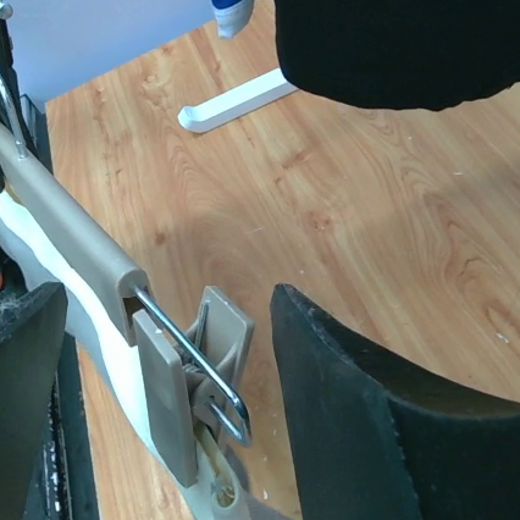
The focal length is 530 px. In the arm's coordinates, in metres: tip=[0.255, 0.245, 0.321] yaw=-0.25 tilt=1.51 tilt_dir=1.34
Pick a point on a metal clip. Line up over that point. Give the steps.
Metal clip: at (192, 372)
Spot straight below the gripper: (316, 492)
Error right in the image ≈ 0.005 m, after correcting for the viewing angle (in raw pixels, the point is left of the landing spot)
Error up in the image ≈ -0.021 m, after correcting for the viewing angle (in raw pixels, the point is above the landing spot)
Image right, in the arm's axes = (cos(yaw), sin(yaw)) = (cos(-0.25), sin(-0.25)) = (0.969, -0.247)
Image up, in the arm's axes = (-sin(yaw), cos(yaw)) = (0.247, 0.969)
Move = error right × image right + error up × image up = 0.005 × (0.969, -0.247) + (-0.021) × (0.247, 0.969) = (0.000, -0.022) m
New position = tip + move = (0.255, 0.245) + (0.000, -0.022) = (0.255, 0.223) m
Length of the move = √(0.000² + (-0.022)²) = 0.022 m
Lined up before the move (within 0.02 m)? 0.022 ≥ 0.02, so no
